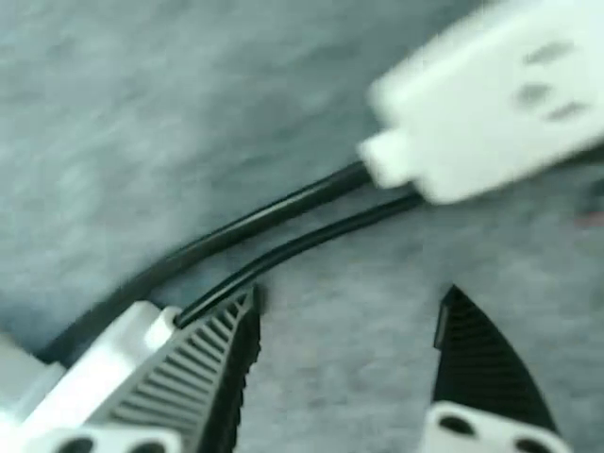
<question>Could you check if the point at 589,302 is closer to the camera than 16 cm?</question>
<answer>Yes</answer>
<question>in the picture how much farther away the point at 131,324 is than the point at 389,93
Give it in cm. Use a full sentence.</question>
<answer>From the viewpoint, the point at 131,324 is farther than the point at 389,93 by approximately 3.3 cm.</answer>
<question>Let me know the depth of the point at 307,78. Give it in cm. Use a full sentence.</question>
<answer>Seen from the camera, the point at 307,78 lies at a depth of 10.0 cm.</answer>
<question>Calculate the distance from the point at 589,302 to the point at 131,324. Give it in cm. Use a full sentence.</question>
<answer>The segment joining the point at 589,302 and the point at 131,324 has a length of 13.2 cm.</answer>
